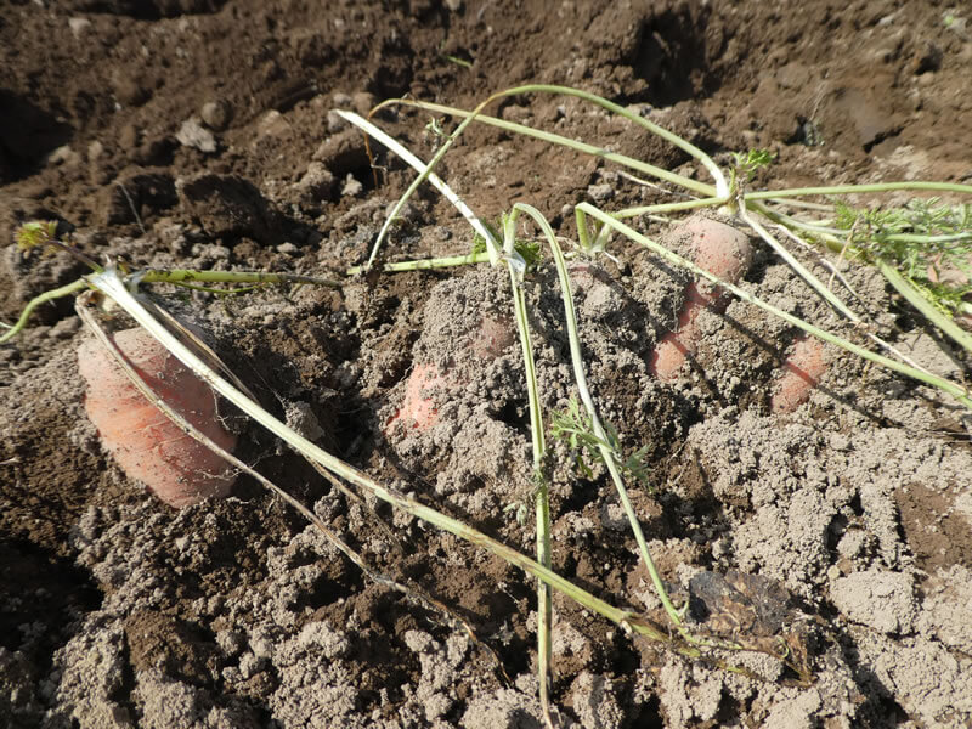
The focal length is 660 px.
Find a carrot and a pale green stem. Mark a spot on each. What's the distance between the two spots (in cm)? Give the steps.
Carrot: at (150, 424), depth ≈ 26.6 cm
Pale green stem: at (354, 474), depth ≈ 22.4 cm
Offset across the image ≈ 9.1 cm
Depth offset = 26.6 − 22.4 = 4.2 cm
Distance = √(offset across the image² + depth offset²) = √(9.1² + 4.2²) = 10.0 cm
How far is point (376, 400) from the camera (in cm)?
30.6
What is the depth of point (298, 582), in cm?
25.7
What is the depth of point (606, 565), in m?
0.27
